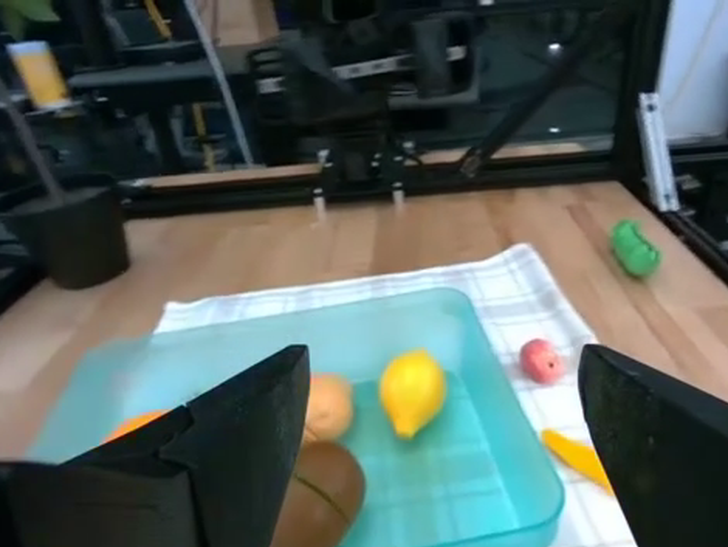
Q: If the arm jogs its gripper a bit to the left in the camera image, does that move it away from or toward the green pod?
[A] toward
[B] away from
A: B
Q: If the rule is 'grab the green pod unless it is closer to the camera than the lemon', should the green pod be grabbed?
[A] no
[B] yes
A: B
Q: If this photo were rotated a quarter turn counterclockwise, would the green pod end up above or below the lemon?
[A] below
[B] above
A: B
Q: Is it false that the green pod is closer to the camera than the lemon?
[A] yes
[B] no
A: A
Q: Plotting raw top-origin pixel (x, y) centers on a standard y-up chart, which point sits nearer the chart's top, the green pod or the lemon?
[A] the green pod
[B] the lemon
A: B
